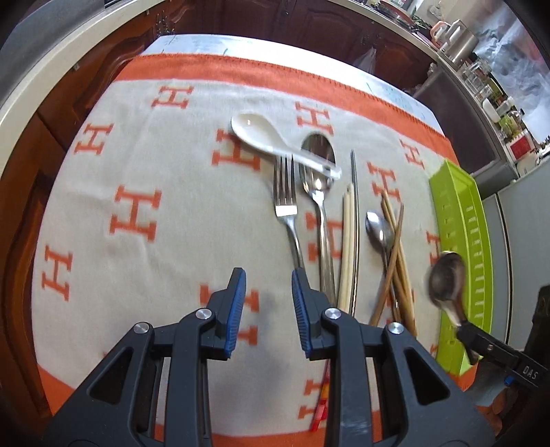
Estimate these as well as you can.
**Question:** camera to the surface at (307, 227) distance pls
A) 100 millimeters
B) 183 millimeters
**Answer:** B

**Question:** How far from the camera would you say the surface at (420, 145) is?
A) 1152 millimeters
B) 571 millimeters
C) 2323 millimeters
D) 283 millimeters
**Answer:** D

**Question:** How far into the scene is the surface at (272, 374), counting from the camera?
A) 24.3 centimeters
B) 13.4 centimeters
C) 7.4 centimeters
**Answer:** B

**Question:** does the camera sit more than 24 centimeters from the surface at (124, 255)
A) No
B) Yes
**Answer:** A

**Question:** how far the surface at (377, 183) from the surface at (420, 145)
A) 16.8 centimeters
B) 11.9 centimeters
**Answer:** A

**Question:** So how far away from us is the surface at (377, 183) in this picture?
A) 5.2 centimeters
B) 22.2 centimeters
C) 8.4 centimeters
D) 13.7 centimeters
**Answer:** B

